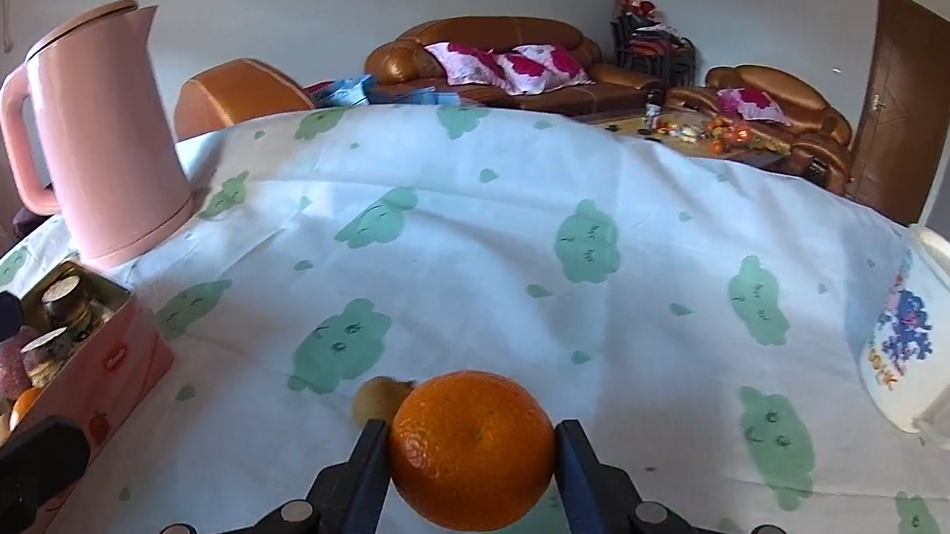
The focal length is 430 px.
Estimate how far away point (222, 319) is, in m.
0.219
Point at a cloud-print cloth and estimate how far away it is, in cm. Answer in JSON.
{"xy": [534, 190], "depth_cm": 28.5}
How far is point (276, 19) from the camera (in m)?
1.755
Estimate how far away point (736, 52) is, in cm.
268.9
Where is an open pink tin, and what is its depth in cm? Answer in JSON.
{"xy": [119, 356], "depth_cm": 15.8}
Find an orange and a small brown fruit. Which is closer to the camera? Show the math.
Orange: at (472, 432), depth ≈ 10.3 cm
Small brown fruit: at (377, 397), depth ≈ 15.4 cm
Comparison: 10.3 < 15.4
Closer to the camera: orange
